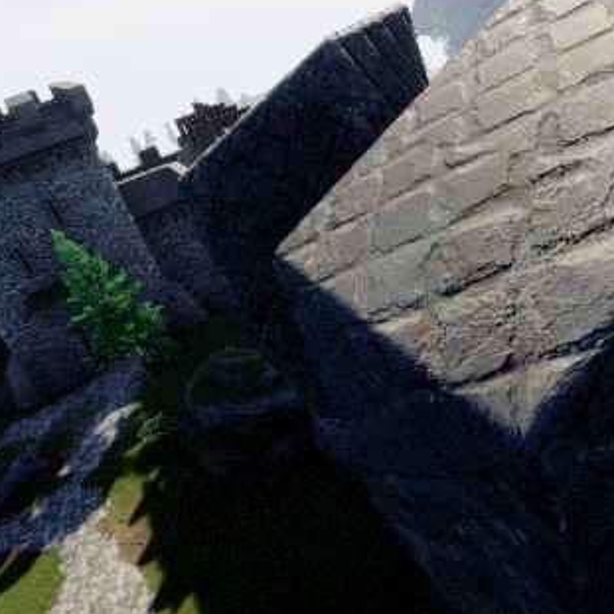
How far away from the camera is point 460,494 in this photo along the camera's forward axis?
132 centimetres

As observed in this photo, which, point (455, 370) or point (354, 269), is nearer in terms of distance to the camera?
point (455, 370)

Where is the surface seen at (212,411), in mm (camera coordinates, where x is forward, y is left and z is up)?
(31539, 4134, -4775)

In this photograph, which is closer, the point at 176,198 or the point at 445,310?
the point at 445,310

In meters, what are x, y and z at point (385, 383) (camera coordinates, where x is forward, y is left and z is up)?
(1.47, -0.19, -0.17)

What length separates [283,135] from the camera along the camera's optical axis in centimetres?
333

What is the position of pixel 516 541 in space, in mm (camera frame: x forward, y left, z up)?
(1126, -382, -424)

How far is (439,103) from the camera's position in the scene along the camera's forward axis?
195 centimetres

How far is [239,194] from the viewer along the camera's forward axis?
3640 mm

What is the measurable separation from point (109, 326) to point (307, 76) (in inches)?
1389

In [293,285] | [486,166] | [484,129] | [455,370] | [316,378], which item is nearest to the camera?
[455,370]

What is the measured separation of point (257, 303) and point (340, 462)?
2491cm

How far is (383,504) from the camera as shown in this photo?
7.80 feet

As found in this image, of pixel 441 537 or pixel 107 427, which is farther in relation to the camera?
pixel 107 427

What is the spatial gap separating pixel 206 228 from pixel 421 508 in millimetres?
2496

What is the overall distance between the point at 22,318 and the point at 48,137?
11.5 meters

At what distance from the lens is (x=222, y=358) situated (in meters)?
35.3

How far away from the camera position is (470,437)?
1.08 metres

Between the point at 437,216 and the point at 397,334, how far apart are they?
14.3 inches

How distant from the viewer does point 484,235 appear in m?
1.34

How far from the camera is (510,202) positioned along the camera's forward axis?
1.35 meters

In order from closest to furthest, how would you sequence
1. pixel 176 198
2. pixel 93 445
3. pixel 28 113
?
pixel 93 445 → pixel 28 113 → pixel 176 198

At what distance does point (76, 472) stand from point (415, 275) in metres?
36.4
